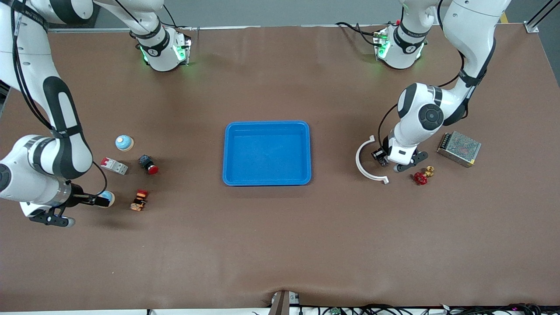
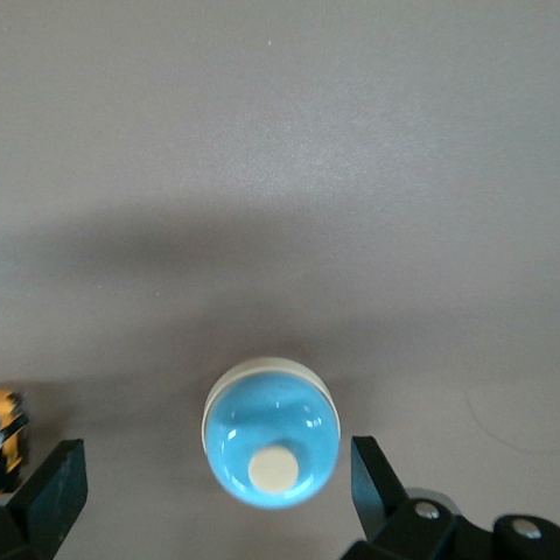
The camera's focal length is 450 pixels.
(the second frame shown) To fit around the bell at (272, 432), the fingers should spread 6.0 centimetres.
